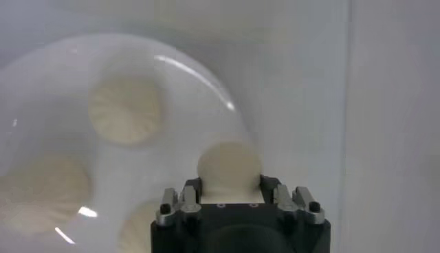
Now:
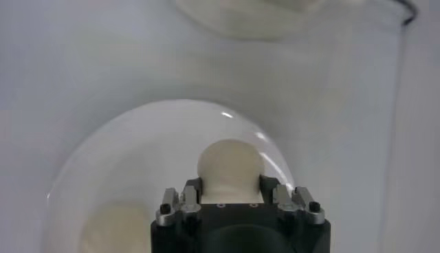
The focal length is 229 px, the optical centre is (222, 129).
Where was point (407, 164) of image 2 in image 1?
[362, 102]
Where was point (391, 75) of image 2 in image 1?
[341, 12]
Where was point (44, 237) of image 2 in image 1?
out of view
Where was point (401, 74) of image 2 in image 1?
[351, 11]
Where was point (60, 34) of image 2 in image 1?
out of view
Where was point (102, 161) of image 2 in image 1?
[21, 105]
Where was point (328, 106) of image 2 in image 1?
[277, 44]
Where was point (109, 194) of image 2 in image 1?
[35, 142]
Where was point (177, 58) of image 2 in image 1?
out of view
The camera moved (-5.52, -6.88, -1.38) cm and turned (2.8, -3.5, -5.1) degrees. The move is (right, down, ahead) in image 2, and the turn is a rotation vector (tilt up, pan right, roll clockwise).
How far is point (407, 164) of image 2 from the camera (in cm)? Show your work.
Match in image 1: (362, 102)
Lens distortion: small
Without the rotation = (362, 102) rotated by (-2.8, 3.5, 5.1) degrees = (383, 126)
Shift in y = 126 - 164 = -38 px
Pixels from centre = 126 - 129 = -3 px
Depth = (focal length * move down - pixels from centre * move ahead) / shift = (229 * (-6.88) - (-3) * (-1.38)) / (-38) = (-1575.52 - 4.14) / (-38) = -1579.66 / (-38) = 41.6 cm
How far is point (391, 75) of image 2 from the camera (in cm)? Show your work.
Match in image 1: (341, 12)
Lens distortion: small
Without the rotation = (341, 12) rotated by (-2.8, 3.5, 5.1) degrees = (366, 34)
Shift in y = 34 - 75 = -41 px
Pixels from centre = 34 - 129 = -95 px
Depth = (focal length * move down - pixels from centre * move ahead) / shift = (229 * (-6.88) - (-95) * (-1.38)) / (-41) = (-1575.52 - 131.1) / (-41) = -1706.62 / (-41) = 41.6 cm
